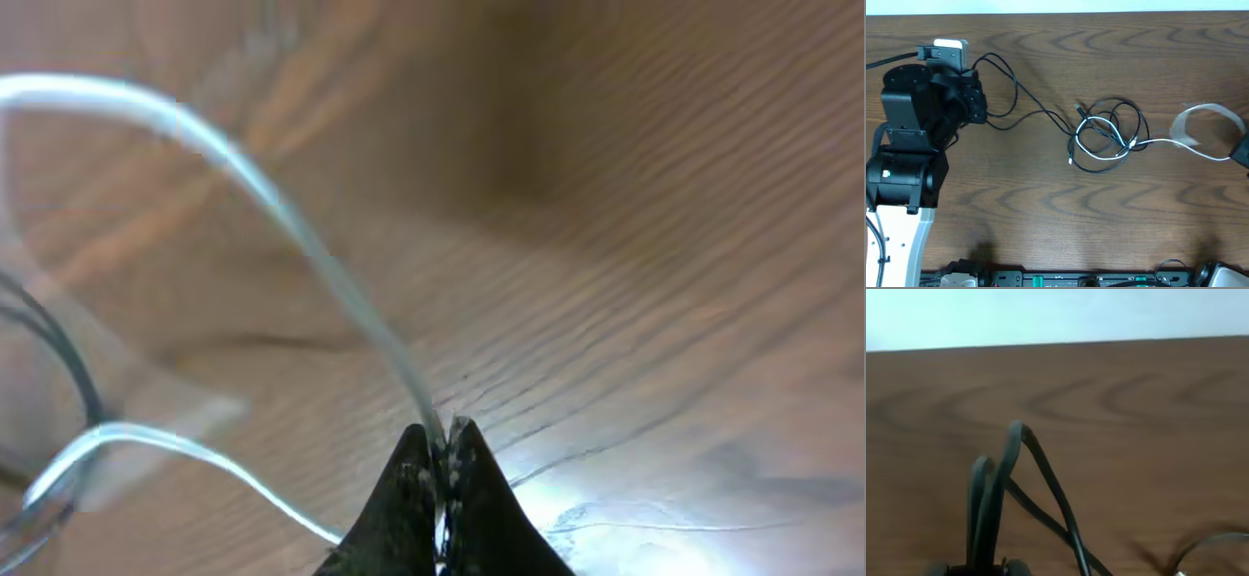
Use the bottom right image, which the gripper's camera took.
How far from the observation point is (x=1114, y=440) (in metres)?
0.56

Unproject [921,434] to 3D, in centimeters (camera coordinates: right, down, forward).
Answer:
(-15.9, 0.2, 51.0)

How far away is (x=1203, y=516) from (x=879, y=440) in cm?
36.9

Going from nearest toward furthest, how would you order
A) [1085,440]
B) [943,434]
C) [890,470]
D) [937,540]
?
1. [937,540]
2. [890,470]
3. [943,434]
4. [1085,440]

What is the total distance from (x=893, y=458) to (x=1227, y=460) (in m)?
0.39

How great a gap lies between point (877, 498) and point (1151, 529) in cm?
29.1

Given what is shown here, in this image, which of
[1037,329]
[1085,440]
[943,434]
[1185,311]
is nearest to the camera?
[943,434]

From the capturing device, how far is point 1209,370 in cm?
66.0

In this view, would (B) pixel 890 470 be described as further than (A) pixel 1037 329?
No

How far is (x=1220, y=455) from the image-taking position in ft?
1.90

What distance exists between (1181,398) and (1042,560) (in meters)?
0.29

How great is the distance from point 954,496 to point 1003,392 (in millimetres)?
158

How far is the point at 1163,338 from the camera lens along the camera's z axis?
678 mm

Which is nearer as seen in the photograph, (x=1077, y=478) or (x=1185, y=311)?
(x=1077, y=478)

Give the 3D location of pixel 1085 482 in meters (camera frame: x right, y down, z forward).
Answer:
(0.029, 0.055, 0.519)

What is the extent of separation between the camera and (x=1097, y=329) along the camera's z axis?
24.92 inches

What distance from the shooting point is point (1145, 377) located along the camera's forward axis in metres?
0.63

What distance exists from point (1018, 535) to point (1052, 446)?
119 mm

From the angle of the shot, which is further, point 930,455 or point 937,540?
point 930,455

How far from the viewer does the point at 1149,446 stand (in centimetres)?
56.5

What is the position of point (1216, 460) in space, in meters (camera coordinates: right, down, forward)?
(0.183, 0.033, 0.572)

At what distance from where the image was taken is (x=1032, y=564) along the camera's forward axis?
17.80 inches

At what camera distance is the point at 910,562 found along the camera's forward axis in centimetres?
42.6
